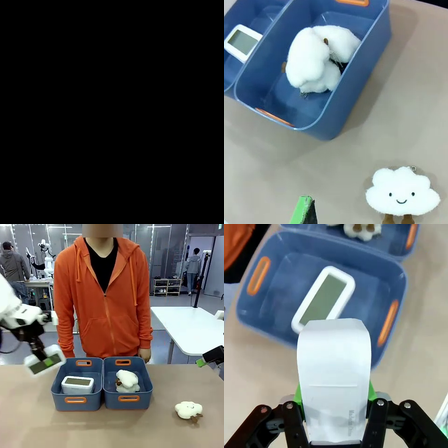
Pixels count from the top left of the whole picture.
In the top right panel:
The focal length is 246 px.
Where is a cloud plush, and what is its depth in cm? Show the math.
Position in the image: (402, 192)
Edge pixels: (377, 211), (427, 177)
Size in the image = √((427 − 377)² + (211 − 177)²) = 60 px
Real size ≈ 8.6 cm
Distance = focal length × real size ÷ size in the image = 246 × 8.6 ÷ 60 = 35.3 cm
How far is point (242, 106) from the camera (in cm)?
48.7
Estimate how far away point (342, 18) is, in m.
0.476
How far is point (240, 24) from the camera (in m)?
0.513
